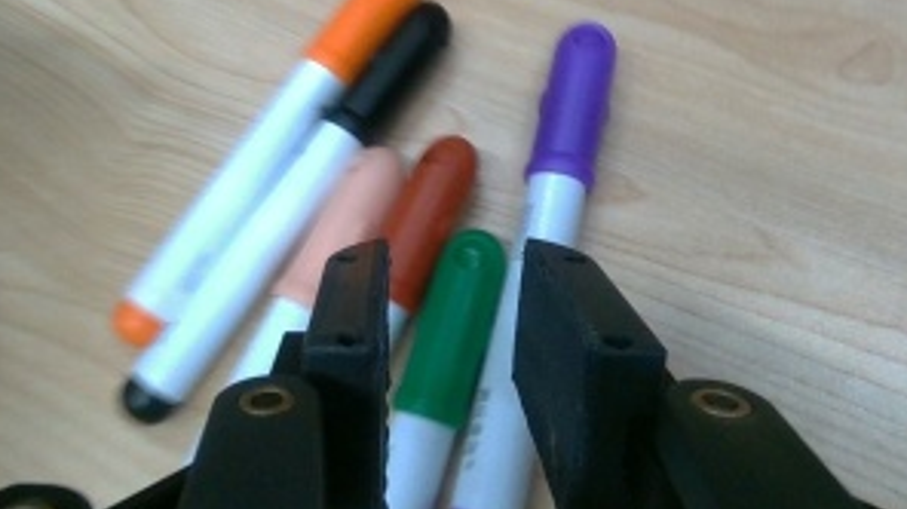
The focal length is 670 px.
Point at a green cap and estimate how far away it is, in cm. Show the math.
Position in the image: (455, 323)
Endpoints: (429, 414), (483, 235)
Apparent size = sqrt((483 - 429)^2 + (414 - 235)^2) = 187 px
True size ≈ 4.4 cm
Depth = focal length * true size / apparent size = 670 * 4.4 / 187 = 15.8 cm
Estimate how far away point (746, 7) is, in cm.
18.3
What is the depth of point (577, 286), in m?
0.088
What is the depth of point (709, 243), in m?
0.163
